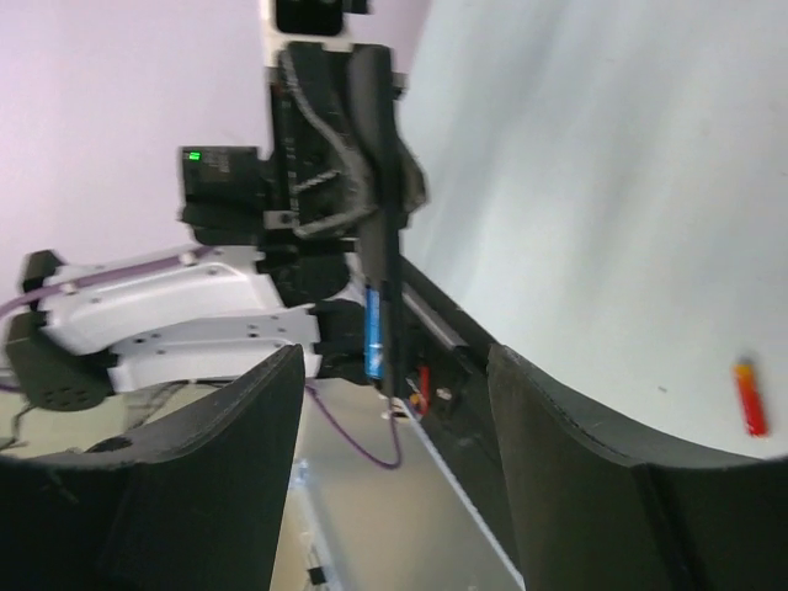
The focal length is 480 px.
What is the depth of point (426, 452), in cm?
58.5
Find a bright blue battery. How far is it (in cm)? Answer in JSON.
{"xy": [373, 331], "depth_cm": 22.4}
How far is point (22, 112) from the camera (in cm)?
58.0
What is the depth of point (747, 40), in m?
0.313
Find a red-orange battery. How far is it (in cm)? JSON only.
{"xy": [745, 368], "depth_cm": 29.3}
